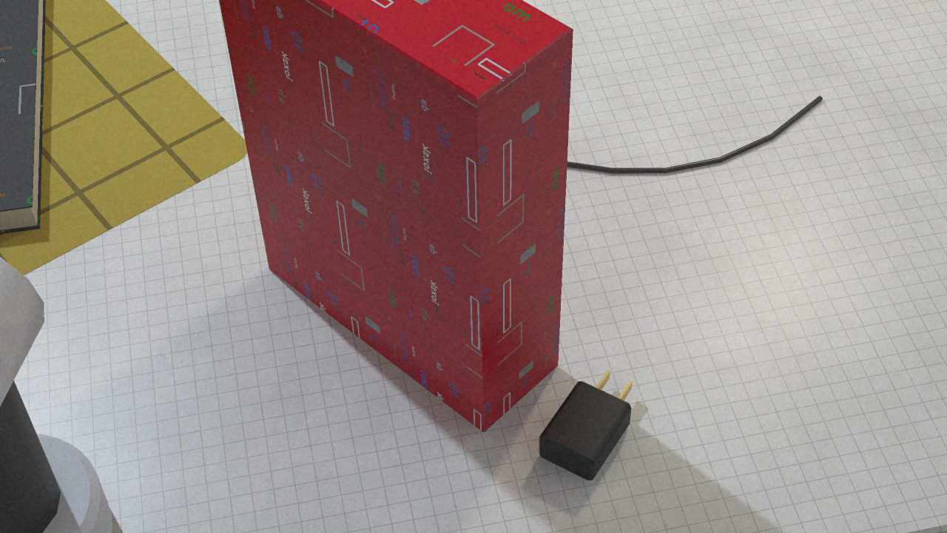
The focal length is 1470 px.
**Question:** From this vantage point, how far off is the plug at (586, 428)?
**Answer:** 712 millimetres

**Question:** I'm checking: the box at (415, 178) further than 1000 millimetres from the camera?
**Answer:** no

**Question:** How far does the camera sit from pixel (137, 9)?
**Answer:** 956 millimetres

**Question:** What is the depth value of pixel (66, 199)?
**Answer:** 844 millimetres

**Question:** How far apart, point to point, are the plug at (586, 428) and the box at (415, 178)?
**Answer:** 162 millimetres

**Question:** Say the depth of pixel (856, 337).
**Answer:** 769 millimetres

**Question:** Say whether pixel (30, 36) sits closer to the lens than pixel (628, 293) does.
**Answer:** no

